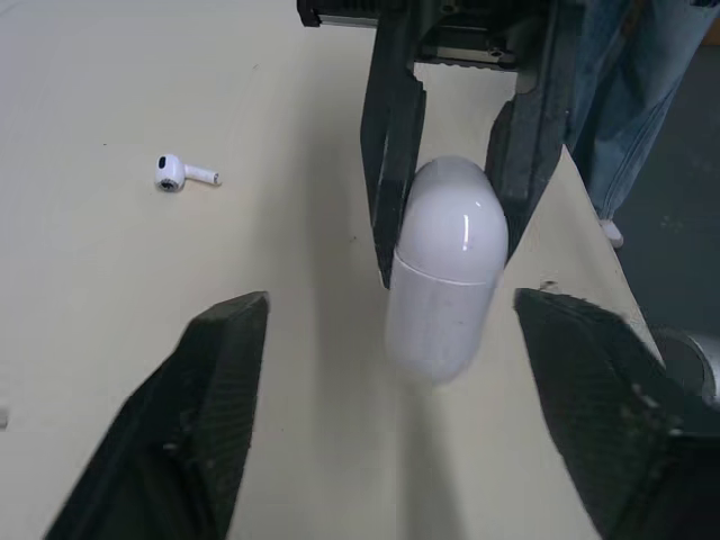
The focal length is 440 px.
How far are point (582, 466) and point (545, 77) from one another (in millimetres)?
78

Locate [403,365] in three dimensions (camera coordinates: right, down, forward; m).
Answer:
(0.009, 0.020, 0.094)

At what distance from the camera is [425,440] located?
142 mm

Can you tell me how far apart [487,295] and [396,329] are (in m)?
0.019

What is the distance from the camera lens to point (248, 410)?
0.261ft

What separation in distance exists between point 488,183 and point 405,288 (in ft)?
0.103

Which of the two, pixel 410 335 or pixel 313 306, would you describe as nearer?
pixel 410 335

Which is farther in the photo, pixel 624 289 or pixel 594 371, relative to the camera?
pixel 624 289

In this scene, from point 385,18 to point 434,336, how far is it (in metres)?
0.077

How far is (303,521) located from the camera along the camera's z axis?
11.8cm

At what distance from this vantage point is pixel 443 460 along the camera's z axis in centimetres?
13.9

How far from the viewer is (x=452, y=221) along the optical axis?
0.083 metres

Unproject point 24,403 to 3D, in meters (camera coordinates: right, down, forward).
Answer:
(-0.107, 0.043, 0.138)

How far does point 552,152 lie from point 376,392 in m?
0.095

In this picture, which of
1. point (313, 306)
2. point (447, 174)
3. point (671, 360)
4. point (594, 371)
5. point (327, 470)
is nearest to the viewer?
point (594, 371)

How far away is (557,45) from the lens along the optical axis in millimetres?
97

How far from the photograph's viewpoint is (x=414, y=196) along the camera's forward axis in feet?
0.308

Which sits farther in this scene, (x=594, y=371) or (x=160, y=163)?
(x=160, y=163)

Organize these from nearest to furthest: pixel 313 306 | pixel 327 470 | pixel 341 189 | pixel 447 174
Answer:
pixel 447 174 < pixel 327 470 < pixel 313 306 < pixel 341 189

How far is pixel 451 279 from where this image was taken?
0.269 ft

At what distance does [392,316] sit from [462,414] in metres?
0.075

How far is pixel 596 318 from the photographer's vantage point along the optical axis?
78mm

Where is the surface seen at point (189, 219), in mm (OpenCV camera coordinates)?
(-75, -21, 193)
